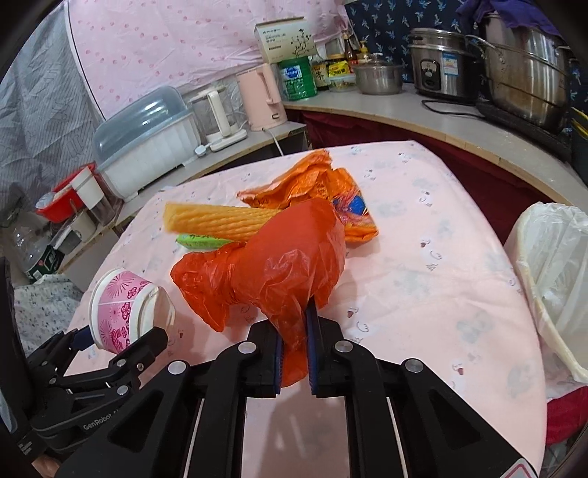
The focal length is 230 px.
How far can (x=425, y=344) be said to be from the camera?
13.9 cm

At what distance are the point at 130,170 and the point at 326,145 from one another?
0.713m

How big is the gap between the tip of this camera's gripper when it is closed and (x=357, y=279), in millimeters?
88

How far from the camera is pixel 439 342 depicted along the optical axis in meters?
0.135

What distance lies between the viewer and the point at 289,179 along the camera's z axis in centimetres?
25.0

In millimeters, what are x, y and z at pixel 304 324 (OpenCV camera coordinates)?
(4, 34, 97)

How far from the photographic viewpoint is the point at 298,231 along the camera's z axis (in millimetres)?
115

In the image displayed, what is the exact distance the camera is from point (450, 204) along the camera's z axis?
22.7cm

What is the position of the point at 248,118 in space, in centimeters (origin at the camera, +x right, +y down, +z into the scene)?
(-17.4, -48.0, 74.0)

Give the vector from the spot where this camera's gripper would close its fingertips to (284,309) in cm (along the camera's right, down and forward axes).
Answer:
(-0.6, -1.0, -3.4)

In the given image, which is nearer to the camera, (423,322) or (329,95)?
(423,322)

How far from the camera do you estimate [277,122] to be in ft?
2.417

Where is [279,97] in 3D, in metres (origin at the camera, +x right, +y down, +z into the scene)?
(-0.053, -0.499, 0.644)

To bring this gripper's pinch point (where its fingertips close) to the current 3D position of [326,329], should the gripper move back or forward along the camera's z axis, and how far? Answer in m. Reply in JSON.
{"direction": "back", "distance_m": 0.040}

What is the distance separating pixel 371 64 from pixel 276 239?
0.800 meters

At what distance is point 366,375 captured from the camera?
0.061 m

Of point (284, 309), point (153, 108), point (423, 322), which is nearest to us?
point (284, 309)

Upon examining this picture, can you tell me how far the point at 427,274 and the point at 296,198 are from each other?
159mm

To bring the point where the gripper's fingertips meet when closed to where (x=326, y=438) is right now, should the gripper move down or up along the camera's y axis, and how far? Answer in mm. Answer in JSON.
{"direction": "down", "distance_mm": 92}

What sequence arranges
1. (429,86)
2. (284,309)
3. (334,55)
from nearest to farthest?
(284,309) < (429,86) < (334,55)

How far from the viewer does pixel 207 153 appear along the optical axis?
717 mm

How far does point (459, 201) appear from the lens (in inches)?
8.92

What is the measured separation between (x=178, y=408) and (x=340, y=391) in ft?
0.173

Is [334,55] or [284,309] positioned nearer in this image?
[284,309]

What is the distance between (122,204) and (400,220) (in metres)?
0.857

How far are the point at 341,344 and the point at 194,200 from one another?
41.7cm

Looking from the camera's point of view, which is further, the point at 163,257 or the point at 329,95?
the point at 329,95
